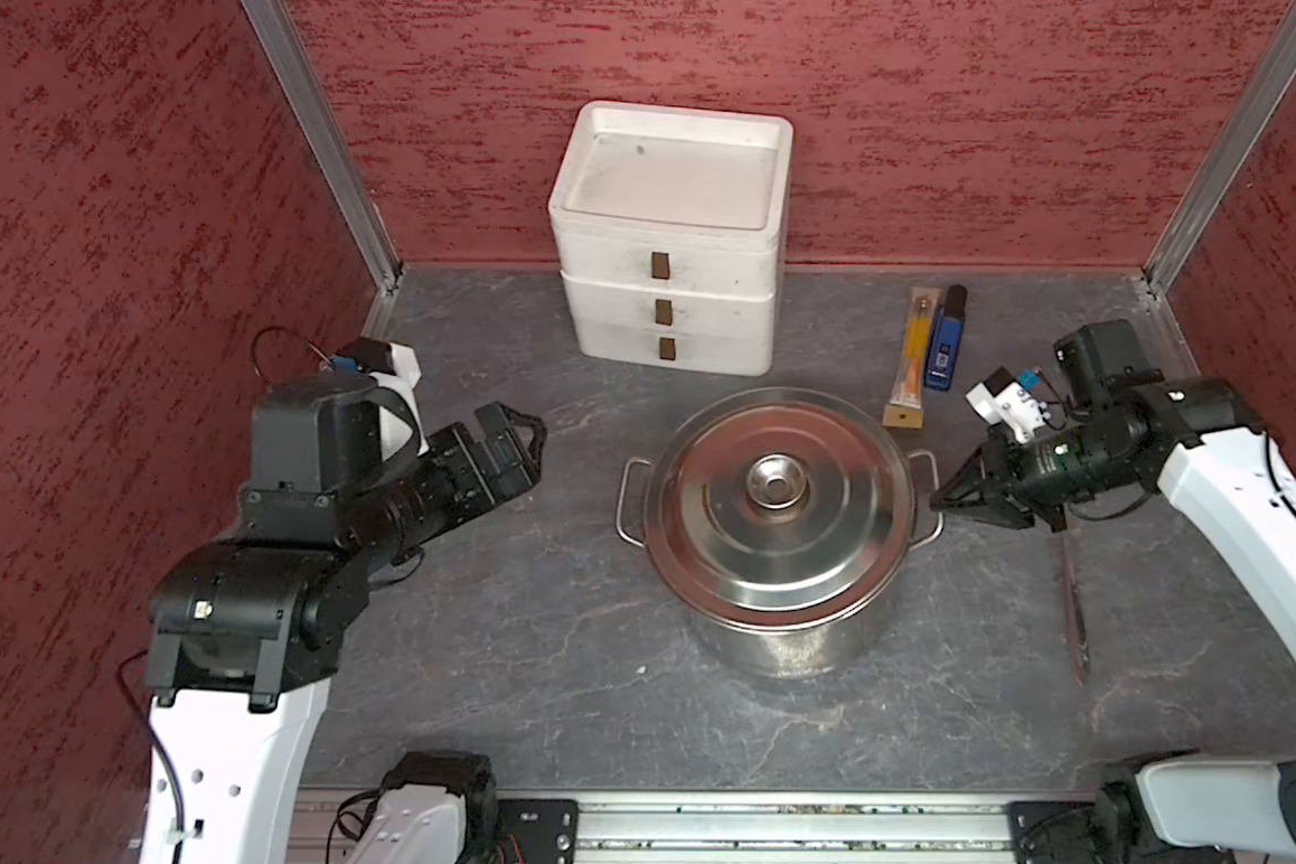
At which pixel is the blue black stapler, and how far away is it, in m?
(947, 343), 1.086 m
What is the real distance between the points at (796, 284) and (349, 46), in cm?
66.5
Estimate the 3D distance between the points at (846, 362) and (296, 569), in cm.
81.7
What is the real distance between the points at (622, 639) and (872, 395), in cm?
44.9
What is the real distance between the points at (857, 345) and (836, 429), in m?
0.342
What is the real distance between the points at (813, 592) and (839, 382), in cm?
43.3
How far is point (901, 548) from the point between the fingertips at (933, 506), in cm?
5.3
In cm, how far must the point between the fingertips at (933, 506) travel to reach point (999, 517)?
7.7
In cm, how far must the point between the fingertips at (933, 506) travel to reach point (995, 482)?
10.3
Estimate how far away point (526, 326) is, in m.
1.161
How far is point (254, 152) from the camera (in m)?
0.940
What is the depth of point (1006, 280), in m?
1.231
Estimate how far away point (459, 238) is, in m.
1.236
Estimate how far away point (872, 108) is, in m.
1.047
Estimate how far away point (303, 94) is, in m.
1.011
